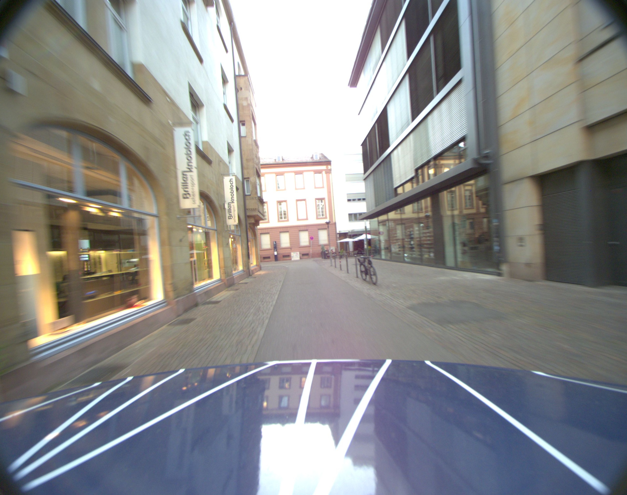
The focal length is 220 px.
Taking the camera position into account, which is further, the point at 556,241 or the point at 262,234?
the point at 262,234

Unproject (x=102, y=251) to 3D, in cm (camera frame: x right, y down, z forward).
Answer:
(-1185, 6, 1232)

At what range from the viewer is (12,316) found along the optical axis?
2431mm

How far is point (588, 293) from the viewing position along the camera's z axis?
17.7 feet

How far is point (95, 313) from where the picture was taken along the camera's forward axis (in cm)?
477

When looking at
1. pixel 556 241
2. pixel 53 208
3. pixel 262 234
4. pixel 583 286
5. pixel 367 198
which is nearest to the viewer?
pixel 53 208

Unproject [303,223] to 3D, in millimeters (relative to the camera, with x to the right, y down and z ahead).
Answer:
(-1535, -3696, 31234)

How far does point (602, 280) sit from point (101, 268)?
66.1 feet

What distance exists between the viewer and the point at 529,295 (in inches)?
232

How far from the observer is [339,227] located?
31.7 m

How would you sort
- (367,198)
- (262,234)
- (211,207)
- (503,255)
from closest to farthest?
(503,255) → (211,207) → (367,198) → (262,234)

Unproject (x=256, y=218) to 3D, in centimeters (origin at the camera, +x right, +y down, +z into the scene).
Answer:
(-398, -213, 1495)

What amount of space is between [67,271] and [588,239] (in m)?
10.7

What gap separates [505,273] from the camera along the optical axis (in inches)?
289

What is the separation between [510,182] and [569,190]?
1386mm

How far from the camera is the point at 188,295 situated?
20.1ft

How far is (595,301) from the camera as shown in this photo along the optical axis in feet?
16.2

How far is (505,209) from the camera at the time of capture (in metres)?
7.12

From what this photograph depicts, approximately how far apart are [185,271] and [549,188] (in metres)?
10.5

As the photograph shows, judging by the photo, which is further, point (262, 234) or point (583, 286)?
point (262, 234)

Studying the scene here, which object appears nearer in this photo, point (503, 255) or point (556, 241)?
point (556, 241)

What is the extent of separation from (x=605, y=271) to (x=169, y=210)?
35.5 ft

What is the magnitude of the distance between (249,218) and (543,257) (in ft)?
45.4
